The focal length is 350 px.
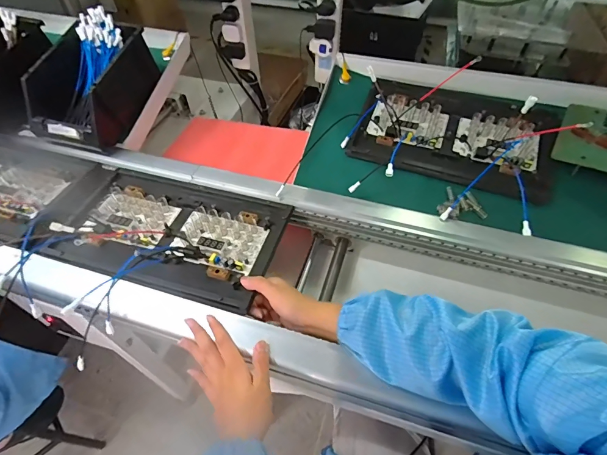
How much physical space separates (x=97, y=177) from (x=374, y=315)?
0.555m

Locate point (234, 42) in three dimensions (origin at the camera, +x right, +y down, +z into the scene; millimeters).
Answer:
(-172, -465, 892)

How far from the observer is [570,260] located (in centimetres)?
51.1

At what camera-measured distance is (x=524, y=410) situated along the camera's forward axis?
1.024ft

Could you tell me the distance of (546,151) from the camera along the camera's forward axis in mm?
566

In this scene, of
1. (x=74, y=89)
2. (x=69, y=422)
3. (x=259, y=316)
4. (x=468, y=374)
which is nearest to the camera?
(x=468, y=374)

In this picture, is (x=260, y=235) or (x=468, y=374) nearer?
(x=468, y=374)

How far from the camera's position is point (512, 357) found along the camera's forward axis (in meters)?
0.323

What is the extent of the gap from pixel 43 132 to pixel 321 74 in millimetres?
605

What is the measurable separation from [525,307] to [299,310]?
438 millimetres

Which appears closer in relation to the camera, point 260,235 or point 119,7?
point 260,235

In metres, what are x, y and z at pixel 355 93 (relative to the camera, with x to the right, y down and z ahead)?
(0.104, -0.260, 0.682)

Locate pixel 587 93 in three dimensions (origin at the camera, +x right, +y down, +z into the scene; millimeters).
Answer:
(541, -254, 655)

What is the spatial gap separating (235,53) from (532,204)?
2.553 feet

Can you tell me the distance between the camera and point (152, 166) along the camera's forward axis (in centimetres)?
65.8

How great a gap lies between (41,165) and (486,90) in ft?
2.863

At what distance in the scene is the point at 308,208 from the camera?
0.589 metres

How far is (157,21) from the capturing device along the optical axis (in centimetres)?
208.8

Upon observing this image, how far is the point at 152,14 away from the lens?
205.2 cm

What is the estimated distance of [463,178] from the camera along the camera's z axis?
1.901 ft

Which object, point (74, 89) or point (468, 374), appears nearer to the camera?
point (468, 374)

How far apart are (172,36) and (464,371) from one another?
33.88 inches

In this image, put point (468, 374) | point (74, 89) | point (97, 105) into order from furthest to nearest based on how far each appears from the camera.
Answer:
point (74, 89) > point (97, 105) > point (468, 374)
